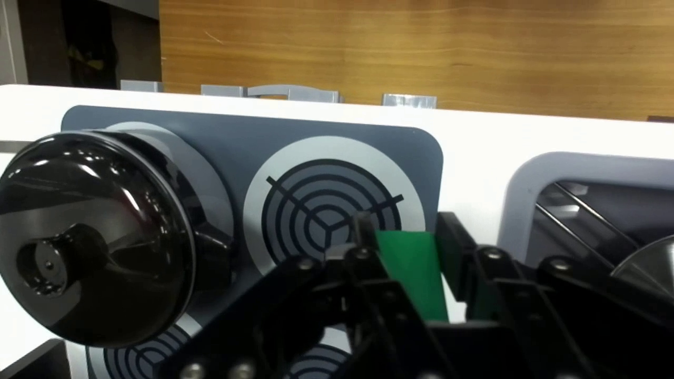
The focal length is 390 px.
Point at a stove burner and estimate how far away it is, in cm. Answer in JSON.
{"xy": [326, 190], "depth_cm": 24.3}
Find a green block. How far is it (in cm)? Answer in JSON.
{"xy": [408, 251], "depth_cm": 16.3}
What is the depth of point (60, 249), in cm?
18.6
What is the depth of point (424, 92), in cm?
70.8
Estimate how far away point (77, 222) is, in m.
0.198
